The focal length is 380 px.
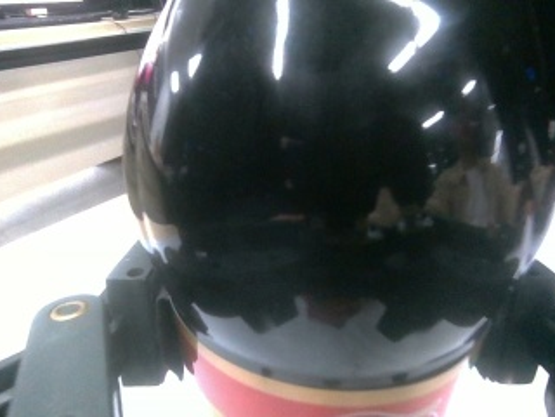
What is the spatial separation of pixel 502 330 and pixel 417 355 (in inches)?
1.02

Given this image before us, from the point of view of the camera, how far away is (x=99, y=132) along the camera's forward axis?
1492 mm

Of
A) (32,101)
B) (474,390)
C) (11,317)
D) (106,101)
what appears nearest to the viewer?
(474,390)

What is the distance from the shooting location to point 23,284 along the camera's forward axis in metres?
0.278

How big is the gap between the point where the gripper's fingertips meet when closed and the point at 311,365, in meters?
0.054

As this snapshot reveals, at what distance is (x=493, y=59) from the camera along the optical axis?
4.6 centimetres

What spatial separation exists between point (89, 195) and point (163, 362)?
5.612 ft

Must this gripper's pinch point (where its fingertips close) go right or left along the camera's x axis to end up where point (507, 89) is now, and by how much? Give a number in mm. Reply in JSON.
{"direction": "right", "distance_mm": 19}

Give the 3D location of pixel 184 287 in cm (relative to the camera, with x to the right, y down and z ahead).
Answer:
(-1.6, 1.4, 6.5)

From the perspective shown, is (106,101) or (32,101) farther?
(106,101)

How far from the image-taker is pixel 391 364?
6.1 centimetres

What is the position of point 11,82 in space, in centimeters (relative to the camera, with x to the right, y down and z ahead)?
(-84.5, -39.9, 118.6)

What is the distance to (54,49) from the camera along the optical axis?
3.155 feet

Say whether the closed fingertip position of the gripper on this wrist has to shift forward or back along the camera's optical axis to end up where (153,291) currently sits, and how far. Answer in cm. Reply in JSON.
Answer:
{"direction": "back", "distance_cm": 3.6}

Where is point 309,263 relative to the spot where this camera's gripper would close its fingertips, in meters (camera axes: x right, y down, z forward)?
(-0.005, 0.000, -0.062)

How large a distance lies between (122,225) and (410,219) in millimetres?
377

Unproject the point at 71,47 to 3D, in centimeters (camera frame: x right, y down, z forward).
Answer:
(-54.9, -42.9, 99.9)

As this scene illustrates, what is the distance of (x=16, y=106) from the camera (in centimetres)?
122.0

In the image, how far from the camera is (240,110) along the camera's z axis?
0.048 metres

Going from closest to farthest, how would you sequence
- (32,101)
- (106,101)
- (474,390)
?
(474,390) < (32,101) < (106,101)

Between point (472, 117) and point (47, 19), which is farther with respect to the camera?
point (47, 19)

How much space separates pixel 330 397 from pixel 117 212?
0.383m

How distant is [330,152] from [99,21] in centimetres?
149.9

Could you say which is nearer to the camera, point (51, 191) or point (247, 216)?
point (247, 216)

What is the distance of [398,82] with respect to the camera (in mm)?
45

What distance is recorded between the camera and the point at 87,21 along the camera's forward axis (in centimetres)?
127.6

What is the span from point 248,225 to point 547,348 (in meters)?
0.063
